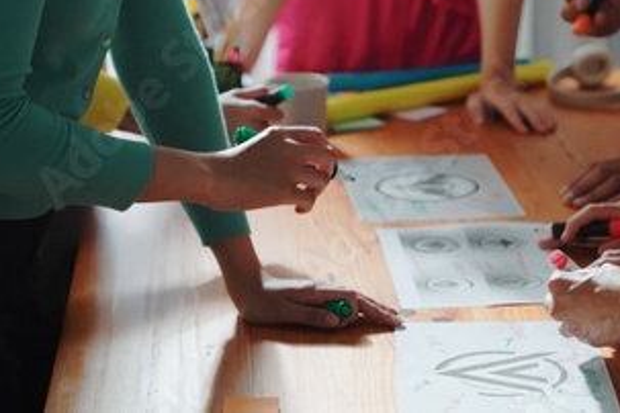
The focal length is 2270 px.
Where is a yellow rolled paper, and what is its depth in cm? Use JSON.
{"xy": [422, 93], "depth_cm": 441.6}
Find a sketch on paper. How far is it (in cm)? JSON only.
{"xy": [428, 189], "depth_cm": 390.4}
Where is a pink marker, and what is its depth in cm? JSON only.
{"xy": [604, 230], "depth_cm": 360.0}
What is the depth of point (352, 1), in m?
4.66
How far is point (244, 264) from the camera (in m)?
3.40
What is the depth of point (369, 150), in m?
4.15
